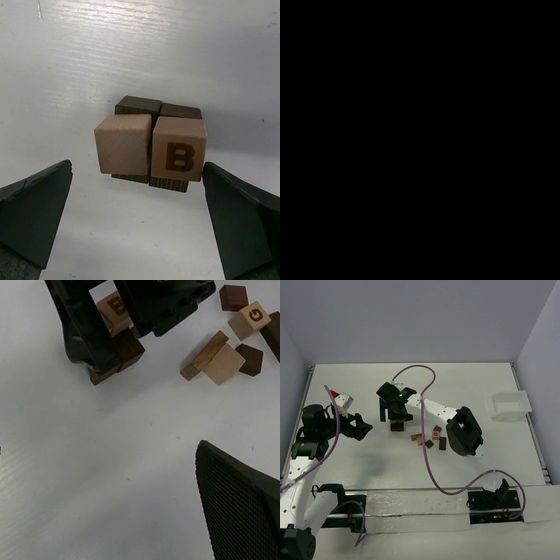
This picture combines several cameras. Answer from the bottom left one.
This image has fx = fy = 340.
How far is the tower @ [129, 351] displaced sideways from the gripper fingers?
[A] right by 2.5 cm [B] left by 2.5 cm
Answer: [A]
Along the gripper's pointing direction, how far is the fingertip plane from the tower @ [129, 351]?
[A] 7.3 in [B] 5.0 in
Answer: [A]
